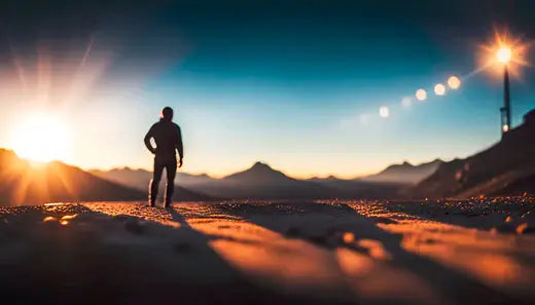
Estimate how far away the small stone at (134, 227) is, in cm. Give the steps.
Edge pixels: (124, 226), (144, 226)
Real span ≈ 26.8 cm
Span in the image = 144 − 124 = 20 px
Focal length ≈ 450 px
Distance from the camera = focal length × real span / span in the image = 450 × 26.8 / 20 = 603.0 cm
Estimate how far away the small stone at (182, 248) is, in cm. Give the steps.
Edge pixels: (173, 247), (191, 248)
Real span ≈ 19.1 cm
Span in the image = √((191 − 173)² + (248 − 247)²) = 18 px
Distance from the camera = focal length × real span / span in the image = 450 × 19.1 / 18 = 477.5 cm
